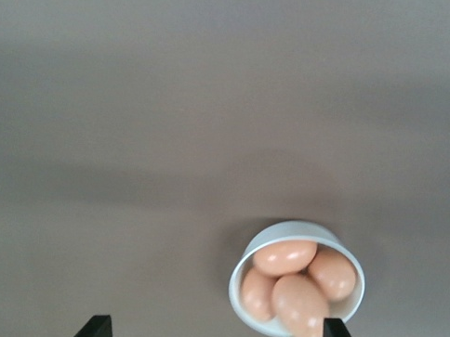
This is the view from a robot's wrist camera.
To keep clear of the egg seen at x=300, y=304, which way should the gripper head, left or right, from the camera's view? left
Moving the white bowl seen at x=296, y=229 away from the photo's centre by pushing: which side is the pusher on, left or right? left
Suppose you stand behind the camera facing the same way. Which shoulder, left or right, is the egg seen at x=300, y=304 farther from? left
